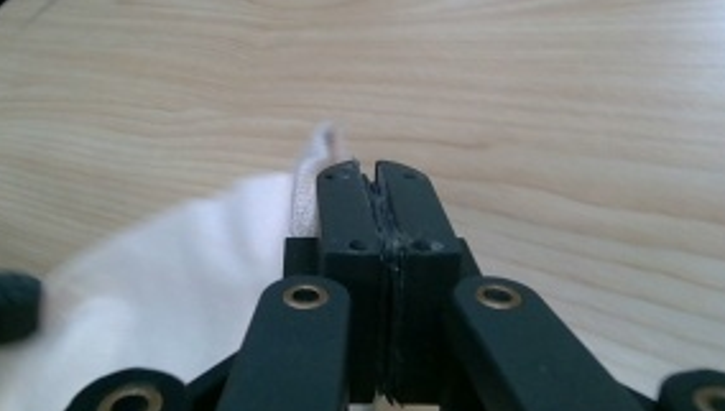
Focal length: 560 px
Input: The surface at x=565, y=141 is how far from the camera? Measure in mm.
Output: About 199 mm
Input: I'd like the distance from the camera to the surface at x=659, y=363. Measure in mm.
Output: About 150 mm
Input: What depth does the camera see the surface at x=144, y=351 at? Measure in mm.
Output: About 192 mm
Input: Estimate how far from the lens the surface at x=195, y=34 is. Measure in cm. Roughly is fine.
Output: About 32 cm
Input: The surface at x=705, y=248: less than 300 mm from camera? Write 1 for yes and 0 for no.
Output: 1
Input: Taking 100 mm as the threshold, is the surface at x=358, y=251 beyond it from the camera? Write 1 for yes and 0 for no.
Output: 0
